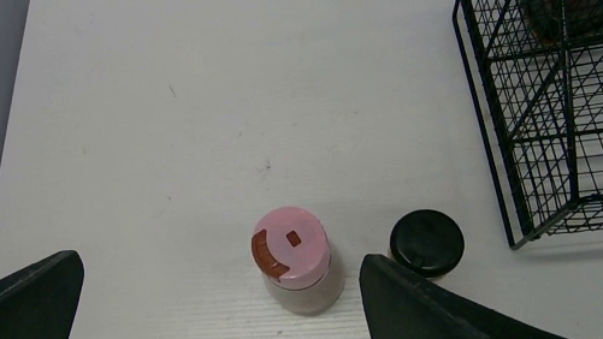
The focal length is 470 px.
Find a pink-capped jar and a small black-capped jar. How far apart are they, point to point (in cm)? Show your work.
Pink-capped jar: pixel (294, 261), depth ~ 28.2 cm
Small black-capped jar: pixel (426, 243), depth ~ 27.0 cm
Difference in the image plane ~ 7.6 cm
Depth difference = 28.2 - 27.0 = 1.2 cm
Straight-line distance = sqrt(difference in the image plane**2 + depth difference**2) = sqrt(7.6**2 + 1.2**2) = 7.7 cm
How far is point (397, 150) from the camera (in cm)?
40.0
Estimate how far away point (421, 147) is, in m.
0.40
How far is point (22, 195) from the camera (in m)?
0.48
